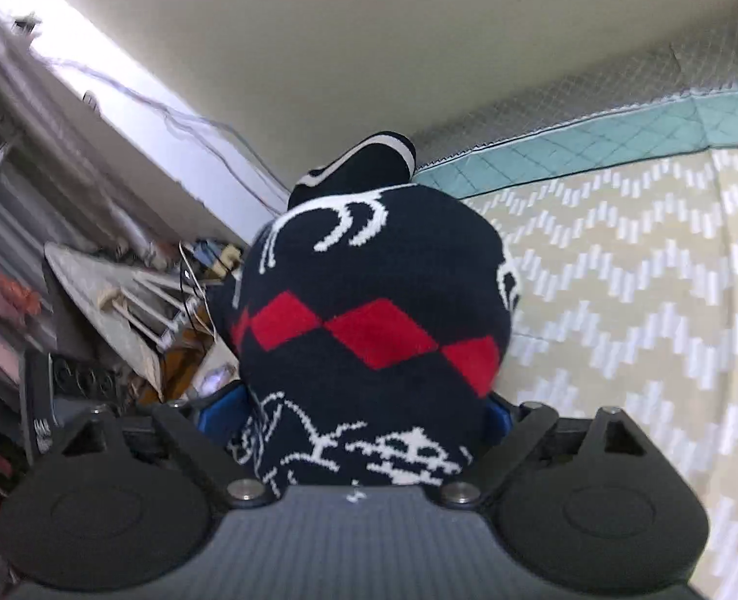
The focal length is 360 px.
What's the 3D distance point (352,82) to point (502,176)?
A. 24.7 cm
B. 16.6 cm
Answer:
A
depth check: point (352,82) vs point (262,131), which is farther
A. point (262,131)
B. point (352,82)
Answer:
A
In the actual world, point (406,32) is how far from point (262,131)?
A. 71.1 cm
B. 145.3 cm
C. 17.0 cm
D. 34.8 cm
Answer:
D
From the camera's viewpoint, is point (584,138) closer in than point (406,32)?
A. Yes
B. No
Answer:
A
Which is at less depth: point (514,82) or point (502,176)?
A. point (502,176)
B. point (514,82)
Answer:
A
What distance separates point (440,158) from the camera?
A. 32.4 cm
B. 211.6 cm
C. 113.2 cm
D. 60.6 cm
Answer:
A
